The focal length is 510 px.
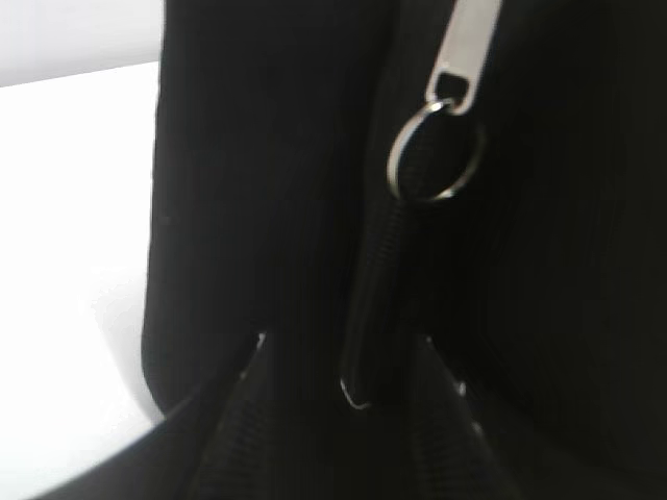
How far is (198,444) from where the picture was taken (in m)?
0.074

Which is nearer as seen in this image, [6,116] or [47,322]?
[47,322]

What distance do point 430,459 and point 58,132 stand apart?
0.261 m

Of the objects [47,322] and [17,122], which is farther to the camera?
[17,122]

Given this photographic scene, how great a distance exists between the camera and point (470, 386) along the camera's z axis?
91mm

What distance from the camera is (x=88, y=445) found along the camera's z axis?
150 mm

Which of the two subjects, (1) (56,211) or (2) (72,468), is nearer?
(2) (72,468)

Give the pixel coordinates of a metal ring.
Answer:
(435,147)

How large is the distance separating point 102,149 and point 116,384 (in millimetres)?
149

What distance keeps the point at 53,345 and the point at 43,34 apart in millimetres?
264

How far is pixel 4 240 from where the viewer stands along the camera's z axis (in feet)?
0.687

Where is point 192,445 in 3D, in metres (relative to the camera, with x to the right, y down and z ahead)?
(-0.020, 0.030, 0.074)

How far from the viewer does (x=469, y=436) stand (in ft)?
0.254

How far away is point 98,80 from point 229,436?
1.024ft

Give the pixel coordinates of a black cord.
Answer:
[371, 313]

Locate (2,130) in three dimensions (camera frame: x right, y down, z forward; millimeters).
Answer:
(-174, -54, 272)

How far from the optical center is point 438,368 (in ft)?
0.321

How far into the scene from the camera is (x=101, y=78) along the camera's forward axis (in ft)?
1.096

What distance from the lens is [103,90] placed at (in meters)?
0.323
